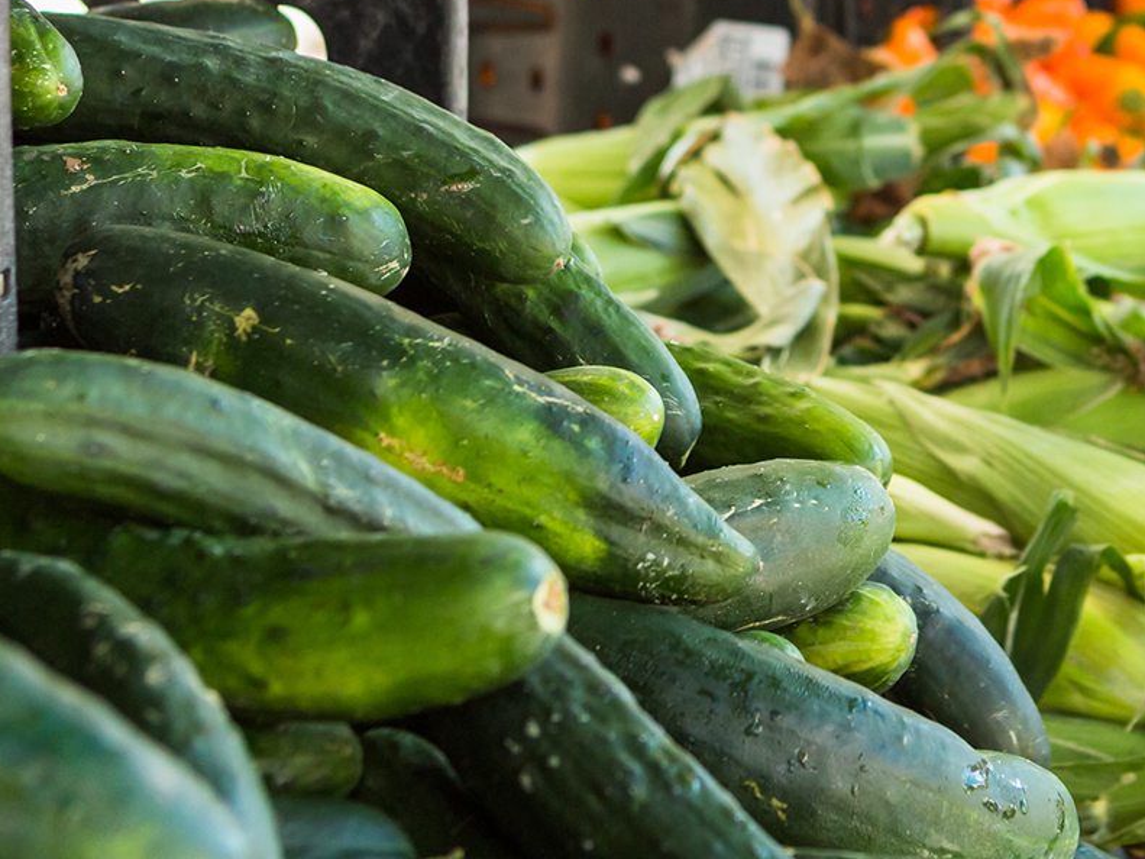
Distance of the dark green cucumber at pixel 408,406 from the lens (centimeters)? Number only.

56.9

